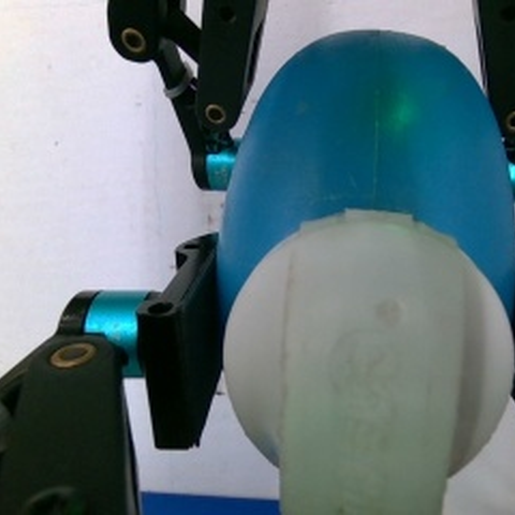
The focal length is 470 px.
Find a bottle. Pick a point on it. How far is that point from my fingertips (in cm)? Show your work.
Where the fingertips would meet: pixel (355, 284), depth ≈ 11.2 cm
Bottle: pixel (372, 162), depth ≈ 7.1 cm
Ahead = object depth − fingertip depth = 7.1 − 11.2 = -4.1 cm
Right of the fingertips ≈ -0.1 cm
Down from the fingertips ≈ -2.1 cm
Distance = √(ahead² + right² + down²) = √((-4.1)² + (-0.1)² + (-2.1)²) = 4.6 cm
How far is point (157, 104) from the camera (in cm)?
34.6
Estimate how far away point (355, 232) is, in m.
0.062
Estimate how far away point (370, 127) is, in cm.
7.2
